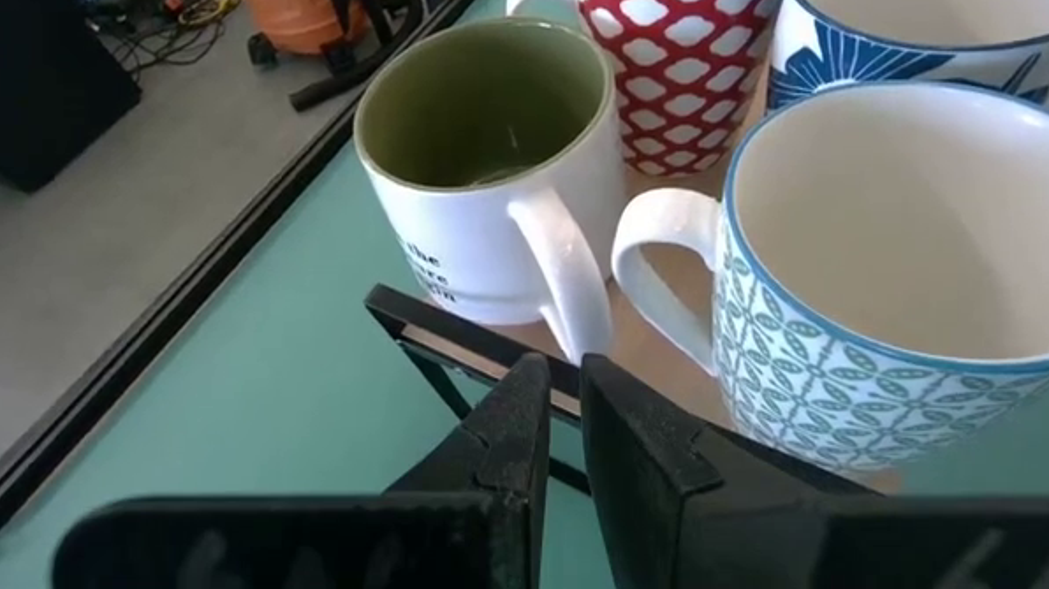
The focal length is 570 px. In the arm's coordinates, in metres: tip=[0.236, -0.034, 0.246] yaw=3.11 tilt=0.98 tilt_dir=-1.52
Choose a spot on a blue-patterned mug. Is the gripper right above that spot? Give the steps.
Blue-patterned mug: pixel (880, 243)
Going straight down, the gripper lands at: (591, 581)
Gap right in the picture ≈ 0.091 m
Gap up in the picture ≈ 0.055 m
Picture right, in the arm's axes = (cos(yaw), sin(yaw)) = (cos(3.11), sin(3.11)) = (-1.000, 0.032)
Picture up, in the arm's axes = (-sin(yaw), cos(yaw)) = (-0.032, -1.000)
Move = gap right × picture right + gap up × picture up = 0.091 × (-1.000, 0.032) + 0.055 × (-0.032, -1.000) = (-0.093, -0.052) m
New position = tip + move = (0.236, -0.034) + (-0.093, -0.052) = (0.143, -0.086) m
Length of the move = √((-0.093)² + (-0.052)²) = 0.107 m
Lined up (within 0.02 m)? 0.107 ≥ 0.02, so no
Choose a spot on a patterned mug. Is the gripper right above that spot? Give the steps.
Patterned mug: pixel (676, 11)
Going straight down, the gripper lands at: (591, 581)
Gap right in the picture ≈ 0.046 m
Gap up in the picture ≈ 0.138 m
Picture right, in the arm's axes = (cos(yaw), sin(yaw)) = (cos(3.11), sin(3.11)) = (-1.000, 0.032)
Picture up, in the arm's axes = (-sin(yaw), cos(yaw)) = (-0.032, -1.000)
Move = gap right × picture right + gap up × picture up = 0.046 × (-1.000, 0.032) + 0.138 × (-0.032, -1.000) = (-0.050, -0.137) m
New position = tip + move = (0.236, -0.034) + (-0.050, -0.137) = (0.186, -0.171) m
Length of the move = √((-0.050)² + (-0.137)²) = 0.146 m
Lined up (within 0.02 m)? 0.146 ≥ 0.02, so no
